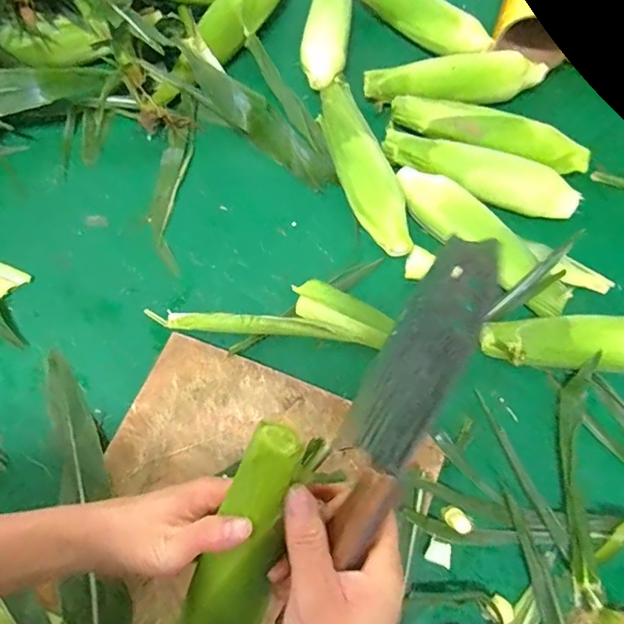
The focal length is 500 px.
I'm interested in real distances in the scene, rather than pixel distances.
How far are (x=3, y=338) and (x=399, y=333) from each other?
409mm

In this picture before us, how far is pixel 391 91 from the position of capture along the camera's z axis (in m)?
0.633

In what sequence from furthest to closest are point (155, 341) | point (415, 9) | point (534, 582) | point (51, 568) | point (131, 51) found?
point (415, 9) > point (131, 51) > point (155, 341) > point (534, 582) > point (51, 568)

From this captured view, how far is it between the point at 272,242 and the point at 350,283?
0.333 feet

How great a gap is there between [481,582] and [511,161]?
428 mm

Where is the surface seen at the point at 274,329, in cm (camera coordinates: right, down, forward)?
(-3.8, 1.8, 51.1)

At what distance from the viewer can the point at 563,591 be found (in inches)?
17.84

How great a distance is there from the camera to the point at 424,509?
0.459 m

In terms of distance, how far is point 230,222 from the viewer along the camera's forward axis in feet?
1.908

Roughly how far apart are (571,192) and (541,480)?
31.3 cm

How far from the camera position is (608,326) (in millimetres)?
491

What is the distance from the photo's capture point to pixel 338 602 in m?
0.261

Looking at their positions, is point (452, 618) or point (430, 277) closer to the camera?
point (430, 277)

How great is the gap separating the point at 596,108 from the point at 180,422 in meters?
0.662

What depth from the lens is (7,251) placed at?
0.546 m

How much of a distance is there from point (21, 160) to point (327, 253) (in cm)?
37.9

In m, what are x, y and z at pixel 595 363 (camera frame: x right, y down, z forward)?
(0.277, 0.050, 0.492)

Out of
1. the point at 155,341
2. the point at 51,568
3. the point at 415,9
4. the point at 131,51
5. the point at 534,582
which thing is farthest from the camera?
the point at 415,9

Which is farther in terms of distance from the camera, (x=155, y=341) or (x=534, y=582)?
(x=155, y=341)

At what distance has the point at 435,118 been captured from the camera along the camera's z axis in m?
0.598

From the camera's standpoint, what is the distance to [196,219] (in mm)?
580

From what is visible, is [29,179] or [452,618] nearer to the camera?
[452,618]

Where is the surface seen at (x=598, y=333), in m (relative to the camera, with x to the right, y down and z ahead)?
(0.278, 0.021, 0.488)
